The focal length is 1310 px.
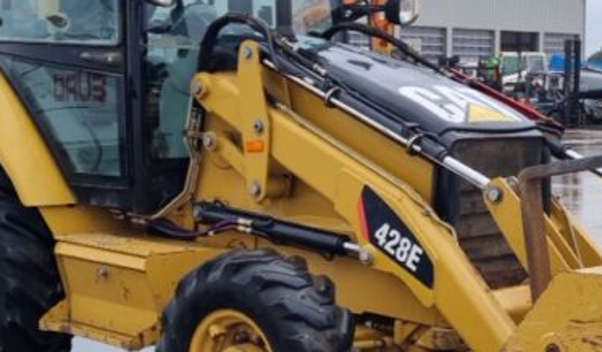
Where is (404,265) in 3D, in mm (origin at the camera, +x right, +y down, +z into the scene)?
(390, 338, 4943)

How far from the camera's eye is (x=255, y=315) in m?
4.91

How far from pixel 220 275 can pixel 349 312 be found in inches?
20.6

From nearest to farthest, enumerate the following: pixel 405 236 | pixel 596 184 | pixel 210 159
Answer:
pixel 405 236 < pixel 210 159 < pixel 596 184

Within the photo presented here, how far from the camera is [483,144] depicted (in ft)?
17.4

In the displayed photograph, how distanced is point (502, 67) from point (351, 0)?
35.5 meters

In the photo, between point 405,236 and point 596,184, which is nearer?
point 405,236

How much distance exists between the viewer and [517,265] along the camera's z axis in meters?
5.43

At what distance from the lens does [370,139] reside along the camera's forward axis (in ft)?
17.6

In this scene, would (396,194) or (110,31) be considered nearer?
(396,194)

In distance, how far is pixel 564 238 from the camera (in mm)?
5597

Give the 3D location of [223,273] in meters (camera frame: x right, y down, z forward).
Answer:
(-0.30, 0.37, 5.03)

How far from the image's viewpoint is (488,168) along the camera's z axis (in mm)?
5341

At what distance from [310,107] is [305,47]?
1.44ft

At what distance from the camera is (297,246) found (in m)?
5.46

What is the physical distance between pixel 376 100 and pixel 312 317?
1.06 m

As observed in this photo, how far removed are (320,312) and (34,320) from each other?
6.25ft

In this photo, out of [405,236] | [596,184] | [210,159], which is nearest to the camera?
[405,236]

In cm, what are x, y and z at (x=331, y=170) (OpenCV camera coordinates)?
(12, -2, 524)

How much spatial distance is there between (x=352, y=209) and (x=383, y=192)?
0.57 feet

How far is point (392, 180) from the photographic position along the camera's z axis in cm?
510

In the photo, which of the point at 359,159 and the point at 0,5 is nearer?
the point at 359,159

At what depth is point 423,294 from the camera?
16.0 feet
